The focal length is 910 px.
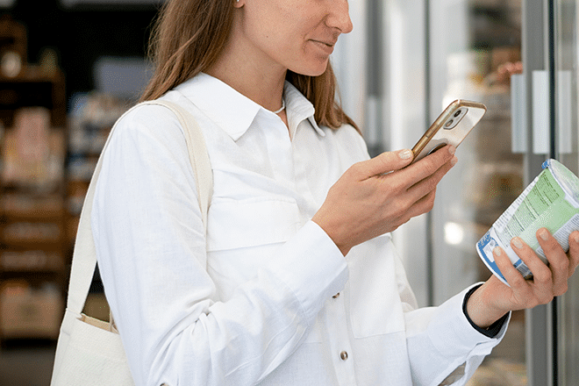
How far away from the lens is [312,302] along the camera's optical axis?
1.19m

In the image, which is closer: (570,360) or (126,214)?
(126,214)

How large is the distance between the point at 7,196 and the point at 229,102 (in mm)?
6986

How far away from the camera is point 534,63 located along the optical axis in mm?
2009

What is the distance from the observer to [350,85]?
414 centimetres

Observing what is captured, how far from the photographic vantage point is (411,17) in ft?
11.8

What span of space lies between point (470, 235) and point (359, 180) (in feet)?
6.69

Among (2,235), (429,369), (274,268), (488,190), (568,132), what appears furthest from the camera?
(2,235)

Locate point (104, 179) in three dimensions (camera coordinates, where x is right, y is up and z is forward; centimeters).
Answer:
(-25, 2, 125)

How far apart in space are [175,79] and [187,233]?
0.91 ft

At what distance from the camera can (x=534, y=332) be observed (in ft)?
6.69

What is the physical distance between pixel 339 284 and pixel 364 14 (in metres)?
2.90

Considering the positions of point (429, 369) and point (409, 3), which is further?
point (409, 3)

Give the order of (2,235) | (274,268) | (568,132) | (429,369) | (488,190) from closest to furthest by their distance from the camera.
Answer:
(274,268) → (429,369) → (568,132) → (488,190) → (2,235)

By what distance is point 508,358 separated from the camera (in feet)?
10.1

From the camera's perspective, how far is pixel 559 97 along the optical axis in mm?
1945

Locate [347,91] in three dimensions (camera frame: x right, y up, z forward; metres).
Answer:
(0.27, 0.47, 4.23)

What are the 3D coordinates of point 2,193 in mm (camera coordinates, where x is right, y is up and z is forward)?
(-2416, 4, 7950)

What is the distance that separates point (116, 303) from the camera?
4.04 feet

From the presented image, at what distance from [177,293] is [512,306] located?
482mm

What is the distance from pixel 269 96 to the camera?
1.43m

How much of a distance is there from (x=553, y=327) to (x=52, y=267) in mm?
6305
